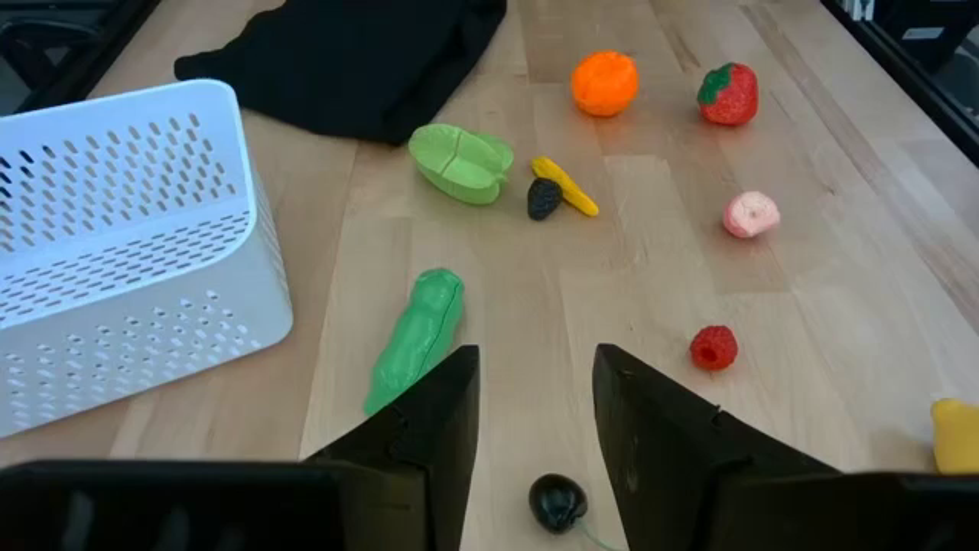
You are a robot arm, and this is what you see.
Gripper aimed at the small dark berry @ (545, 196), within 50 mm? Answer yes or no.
yes

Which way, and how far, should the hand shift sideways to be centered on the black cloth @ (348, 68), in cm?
left: 13.4 cm

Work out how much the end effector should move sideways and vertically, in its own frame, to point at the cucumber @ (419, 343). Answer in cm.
left: 4.7 cm and down: 5.8 cm

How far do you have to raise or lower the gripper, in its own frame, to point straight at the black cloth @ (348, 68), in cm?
up: 8.2 cm

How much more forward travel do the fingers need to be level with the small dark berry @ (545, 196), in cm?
about 23.0 cm

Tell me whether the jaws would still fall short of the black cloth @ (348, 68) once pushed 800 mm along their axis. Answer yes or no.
no

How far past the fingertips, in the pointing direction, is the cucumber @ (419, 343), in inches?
about 4.9 in

